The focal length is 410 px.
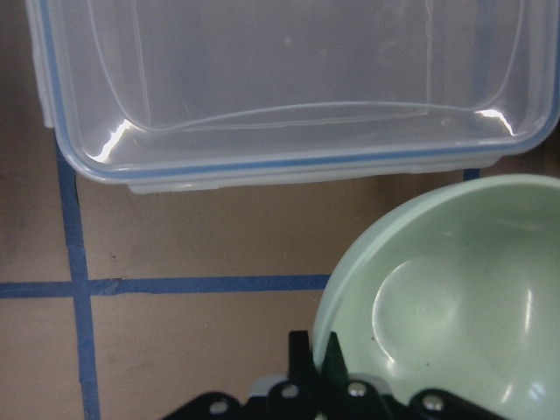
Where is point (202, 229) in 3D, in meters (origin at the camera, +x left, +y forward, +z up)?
(0.047, 0.243, -0.012)

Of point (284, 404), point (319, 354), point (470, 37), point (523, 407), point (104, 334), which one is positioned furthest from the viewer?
point (104, 334)

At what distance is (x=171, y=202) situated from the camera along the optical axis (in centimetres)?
23.9

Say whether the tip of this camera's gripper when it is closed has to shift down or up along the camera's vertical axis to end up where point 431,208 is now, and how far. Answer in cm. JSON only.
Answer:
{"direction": "up", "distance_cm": 5.8}

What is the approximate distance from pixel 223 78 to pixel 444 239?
0.14m

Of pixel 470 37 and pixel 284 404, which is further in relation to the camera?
pixel 470 37

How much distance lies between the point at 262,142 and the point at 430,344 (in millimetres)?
138

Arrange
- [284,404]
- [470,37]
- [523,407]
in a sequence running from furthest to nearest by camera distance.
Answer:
[470,37], [523,407], [284,404]

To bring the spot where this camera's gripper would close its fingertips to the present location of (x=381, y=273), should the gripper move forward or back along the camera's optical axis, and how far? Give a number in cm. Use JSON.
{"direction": "forward", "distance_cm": 4.0}

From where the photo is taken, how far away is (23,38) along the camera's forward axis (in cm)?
21.5

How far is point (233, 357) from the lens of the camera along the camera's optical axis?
261 millimetres

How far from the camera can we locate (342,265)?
0.17m

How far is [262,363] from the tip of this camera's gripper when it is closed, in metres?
0.11

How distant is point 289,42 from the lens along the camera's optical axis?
0.22m

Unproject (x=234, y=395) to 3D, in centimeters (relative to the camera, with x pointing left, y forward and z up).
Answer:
(3.1, 26.6, -12.1)

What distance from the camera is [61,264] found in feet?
0.79

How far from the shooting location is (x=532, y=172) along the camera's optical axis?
250mm

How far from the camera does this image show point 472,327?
20.3 centimetres

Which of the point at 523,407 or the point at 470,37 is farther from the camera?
the point at 470,37

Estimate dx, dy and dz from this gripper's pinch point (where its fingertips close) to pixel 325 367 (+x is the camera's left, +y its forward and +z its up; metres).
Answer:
(-0.002, -0.027, 0.006)

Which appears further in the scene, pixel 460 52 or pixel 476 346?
pixel 460 52

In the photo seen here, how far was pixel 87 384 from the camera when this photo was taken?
258 millimetres

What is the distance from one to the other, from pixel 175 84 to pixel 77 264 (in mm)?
121

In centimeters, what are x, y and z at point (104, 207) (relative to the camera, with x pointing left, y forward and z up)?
(10.3, 23.7, 0.1)

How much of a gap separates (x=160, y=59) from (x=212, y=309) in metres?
0.15

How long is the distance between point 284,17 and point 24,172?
170mm

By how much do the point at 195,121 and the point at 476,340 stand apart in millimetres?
187
